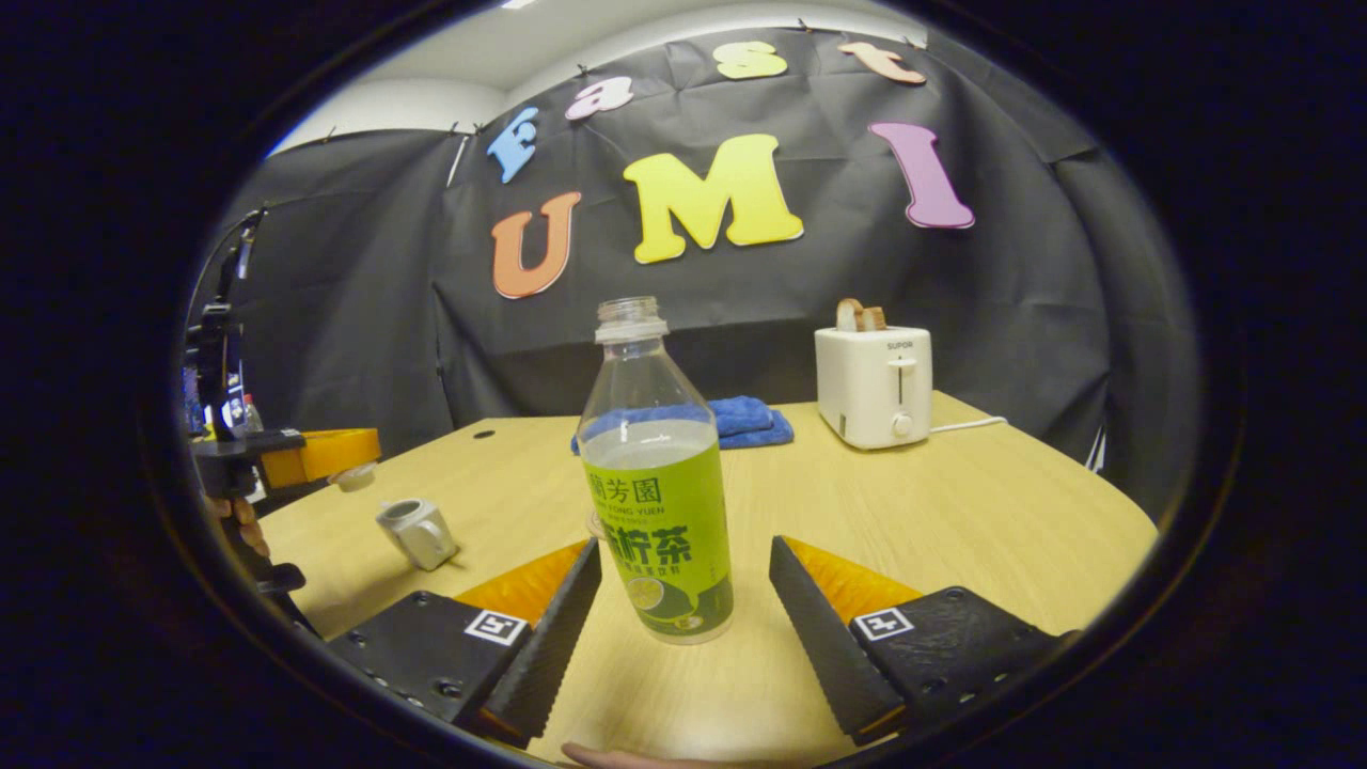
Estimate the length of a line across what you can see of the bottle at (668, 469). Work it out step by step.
Actual size: about 5.3 cm
Edges: (587, 481), (718, 462)
Apparent size = sqrt((718 - 587)^2 + (481 - 462)^2) = 132 px
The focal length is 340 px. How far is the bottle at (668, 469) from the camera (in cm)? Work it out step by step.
Depth = focal length * actual size / apparent size = 340 * 5.3 / 132 = 13.7 cm
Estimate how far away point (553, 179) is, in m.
0.739
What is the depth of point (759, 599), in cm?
18.6
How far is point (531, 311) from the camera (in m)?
0.797
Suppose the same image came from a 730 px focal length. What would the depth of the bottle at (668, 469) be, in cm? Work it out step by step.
Depth = focal length * actual size / apparent size = 730 * 5.3 / 132 = 29.3 cm
